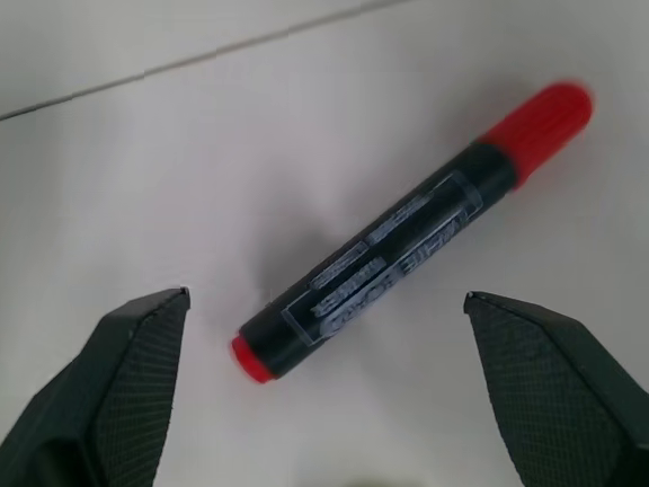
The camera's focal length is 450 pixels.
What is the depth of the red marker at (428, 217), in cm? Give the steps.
Real size ≈ 12.1 cm
Opposite edges: (242, 366), (587, 91)
Size in pixels = √((587 - 242)² + (366 - 91)²) = 441 px
Depth = focal length · real size / size in pixels = 450 · 12.1 / 441 = 12.3 cm
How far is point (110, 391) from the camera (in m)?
0.061
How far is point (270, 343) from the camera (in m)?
0.119
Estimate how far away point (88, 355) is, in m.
0.066
